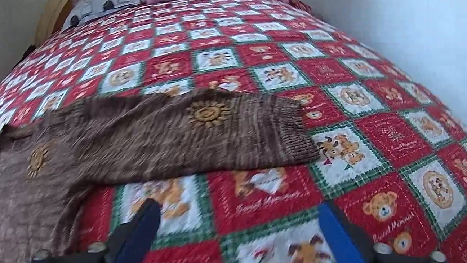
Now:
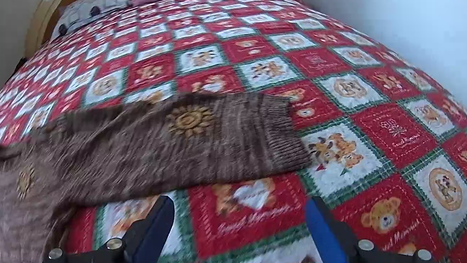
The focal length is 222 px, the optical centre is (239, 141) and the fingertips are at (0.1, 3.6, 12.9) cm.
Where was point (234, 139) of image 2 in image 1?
[250, 132]
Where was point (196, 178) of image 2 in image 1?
[216, 164]
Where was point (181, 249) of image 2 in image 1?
[201, 226]
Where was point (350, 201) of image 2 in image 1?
[352, 192]
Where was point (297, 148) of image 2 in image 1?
[307, 143]
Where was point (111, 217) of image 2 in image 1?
[131, 196]
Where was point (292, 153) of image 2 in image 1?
[303, 148]
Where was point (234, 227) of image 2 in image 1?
[251, 207]
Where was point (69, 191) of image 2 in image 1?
[87, 170]
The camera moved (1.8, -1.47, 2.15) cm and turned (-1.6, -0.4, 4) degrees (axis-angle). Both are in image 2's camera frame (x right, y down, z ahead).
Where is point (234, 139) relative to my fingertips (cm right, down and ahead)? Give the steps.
Match in image 1: (250, 132)
Lens distortion: small
With the camera's turn undone = (250, 132) rotated by (1.6, 0.4, -4) degrees = (251, 125)
Parallax in x = 251 - 234 = 17 px
Pixels from centre = 251 - 239 = 12 px
Depth = (focal length * move right - pixels from centre * move ahead) / parallax = (222 * 1.8 - 12 * 2.15) / 17 = (399.6 - 25.8) / 17 = 373.8 / 17 = 22.0 cm
Right of the camera = (x - centre x) * depth / focal length = (234 - 239) * 22.0 / 222 = -0.5 cm
Down from the camera = (y - centre y) * depth / focal length = (139 - 141) * 22.0 / 222 = -0.2 cm
From the fingertips = (right, down, depth) - fingertips = (-0.5, -0.2, 22.0) - (0.1, 3.6, 12.9) = (-0.6, -3.8, 9.1) cm
Would the fingertips close on that exact spot? no
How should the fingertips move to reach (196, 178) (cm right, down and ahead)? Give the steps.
Match in image 1: (216, 164)
Lens distortion: small
With the camera's turn undone = (216, 164) rotated by (1.6, 0.4, -4) degrees = (219, 159)
Parallax in x = 219 - 196 = 23 px
Pixels from centre = 219 - 239 = -20 px
Depth = (focal length * move right - pixels from centre * move ahead) / parallax = (222 * 1.8 - (-20) * 2.15) / 23 = (399.6 - (-43)) / 23 = 442.6 / 23 = 19.2 cm
Right of the camera = (x - centre x) * depth / focal length = (196 - 239) * 19.2 / 222 = -3.7 cm
Down from the camera = (y - centre y) * depth / focal length = (178 - 141) * 19.2 / 222 = 3.2 cm
From the fingertips = (right, down, depth) - fingertips = (-3.7, 3.2, 19.2) - (0.1, 3.6, 12.9) = (-3.8, -0.4, 6.3) cm
Would the fingertips close on that exact spot? no
